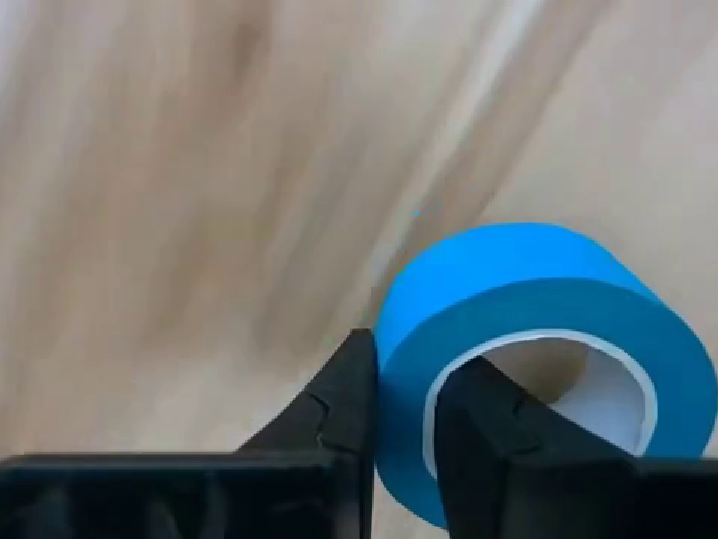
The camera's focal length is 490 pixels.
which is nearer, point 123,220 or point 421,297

Point 421,297.

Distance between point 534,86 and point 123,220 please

Approx. 92 mm.

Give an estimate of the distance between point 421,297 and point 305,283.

Approx. 38 mm.

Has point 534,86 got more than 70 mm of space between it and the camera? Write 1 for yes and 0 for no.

1

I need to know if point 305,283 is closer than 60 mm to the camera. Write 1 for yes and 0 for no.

0

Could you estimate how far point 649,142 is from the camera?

Approx. 109 mm.

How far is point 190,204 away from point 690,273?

Approx. 119 mm.

